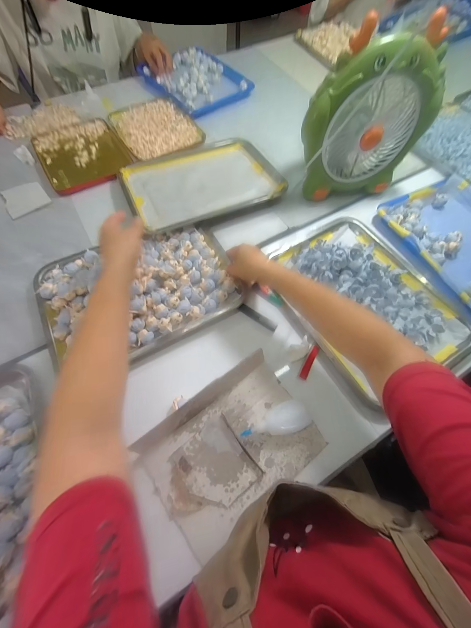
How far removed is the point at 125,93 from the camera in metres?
0.846

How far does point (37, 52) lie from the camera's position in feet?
2.548

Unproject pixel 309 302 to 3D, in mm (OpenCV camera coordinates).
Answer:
(103, -15, 354)

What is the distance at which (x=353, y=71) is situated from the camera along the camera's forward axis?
406 millimetres

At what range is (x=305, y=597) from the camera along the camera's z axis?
20.2 centimetres

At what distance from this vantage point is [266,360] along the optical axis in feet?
1.452

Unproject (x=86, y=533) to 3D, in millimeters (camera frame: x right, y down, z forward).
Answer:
(-109, 161, 188)

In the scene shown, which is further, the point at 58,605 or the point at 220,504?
the point at 220,504

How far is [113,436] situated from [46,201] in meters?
0.604

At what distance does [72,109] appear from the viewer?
29.74 inches

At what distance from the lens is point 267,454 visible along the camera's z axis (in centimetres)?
37.8

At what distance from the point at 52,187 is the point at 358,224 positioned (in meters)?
0.721

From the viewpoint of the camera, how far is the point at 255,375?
1.414 feet

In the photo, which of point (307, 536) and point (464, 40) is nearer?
point (307, 536)

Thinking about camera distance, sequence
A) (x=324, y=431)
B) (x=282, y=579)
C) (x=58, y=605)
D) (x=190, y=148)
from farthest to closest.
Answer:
(x=190, y=148) → (x=324, y=431) → (x=282, y=579) → (x=58, y=605)

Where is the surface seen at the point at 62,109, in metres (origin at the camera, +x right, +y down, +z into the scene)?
(-0.515, -0.607, 0.758)

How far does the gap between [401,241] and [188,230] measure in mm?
454

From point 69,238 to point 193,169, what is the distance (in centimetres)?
33.5

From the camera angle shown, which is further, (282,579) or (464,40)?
(464,40)

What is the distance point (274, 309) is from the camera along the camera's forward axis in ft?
1.592

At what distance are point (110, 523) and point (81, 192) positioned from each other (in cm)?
67.7

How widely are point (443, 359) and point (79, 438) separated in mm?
538

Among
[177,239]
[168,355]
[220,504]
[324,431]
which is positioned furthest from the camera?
[177,239]
